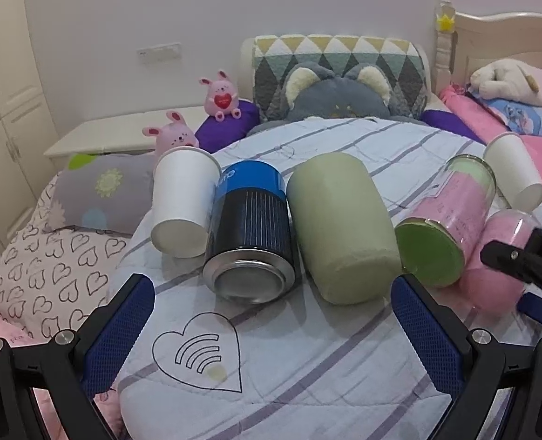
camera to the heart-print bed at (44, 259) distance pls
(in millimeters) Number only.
800
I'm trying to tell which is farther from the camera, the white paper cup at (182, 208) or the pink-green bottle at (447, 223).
white paper cup
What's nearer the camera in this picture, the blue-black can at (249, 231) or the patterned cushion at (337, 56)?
blue-black can
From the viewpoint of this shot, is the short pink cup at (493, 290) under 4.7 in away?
No.
